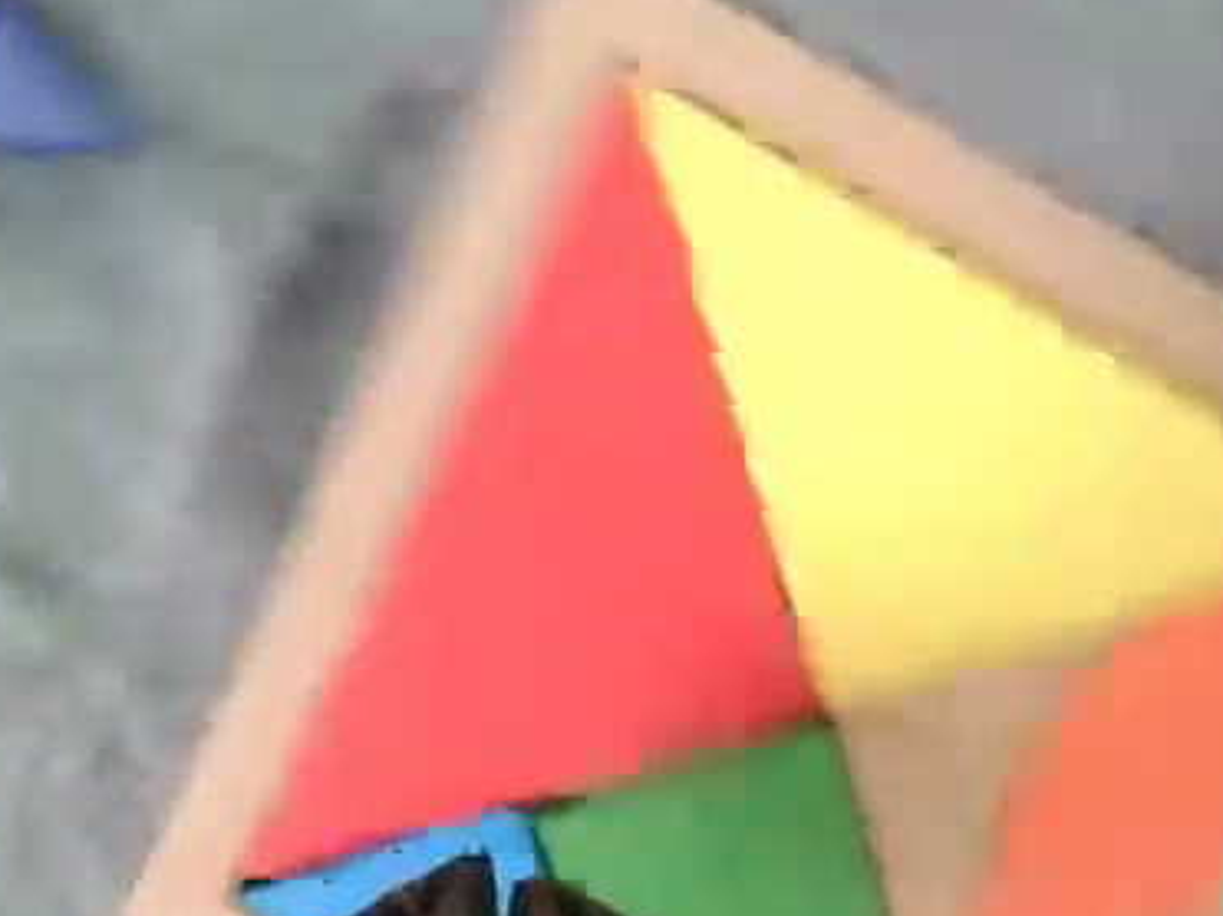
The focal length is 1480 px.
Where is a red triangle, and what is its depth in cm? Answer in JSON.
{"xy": [575, 627], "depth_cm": 16.5}
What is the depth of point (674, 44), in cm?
15.6
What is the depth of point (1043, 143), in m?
0.167
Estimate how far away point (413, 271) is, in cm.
16.5
